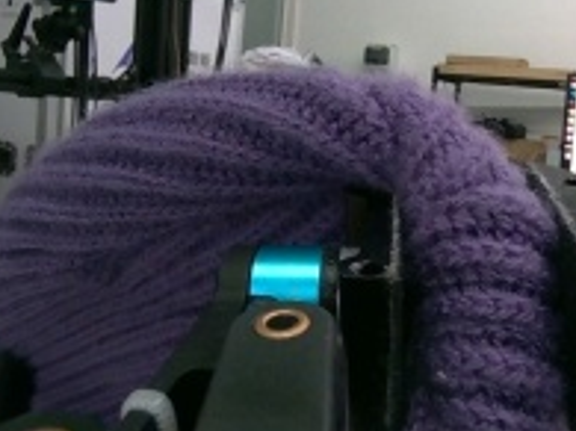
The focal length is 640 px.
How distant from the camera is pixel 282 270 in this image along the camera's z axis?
0.085 m

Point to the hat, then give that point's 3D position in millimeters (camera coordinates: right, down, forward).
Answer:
[217,184], at (-11, -5, 106)

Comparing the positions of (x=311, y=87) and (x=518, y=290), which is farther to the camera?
(x=311, y=87)

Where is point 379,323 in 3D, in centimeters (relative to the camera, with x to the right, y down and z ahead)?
(1.2, 1.3, 8.0)

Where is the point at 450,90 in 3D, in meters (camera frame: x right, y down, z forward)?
(0.888, -0.685, 3.393)

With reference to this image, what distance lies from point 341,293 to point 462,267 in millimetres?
17

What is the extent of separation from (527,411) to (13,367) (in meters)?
0.167

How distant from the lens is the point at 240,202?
106 millimetres

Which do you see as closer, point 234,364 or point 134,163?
point 234,364

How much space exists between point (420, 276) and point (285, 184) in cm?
2.7

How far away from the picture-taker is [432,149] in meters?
0.096

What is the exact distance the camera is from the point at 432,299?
86 mm

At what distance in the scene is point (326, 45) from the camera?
367.2 cm

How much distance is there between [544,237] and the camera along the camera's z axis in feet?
0.281

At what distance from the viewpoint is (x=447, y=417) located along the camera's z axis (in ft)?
0.262

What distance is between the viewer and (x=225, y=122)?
4.17 inches

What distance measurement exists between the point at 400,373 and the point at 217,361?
25mm

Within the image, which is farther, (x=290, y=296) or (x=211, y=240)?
(x=211, y=240)
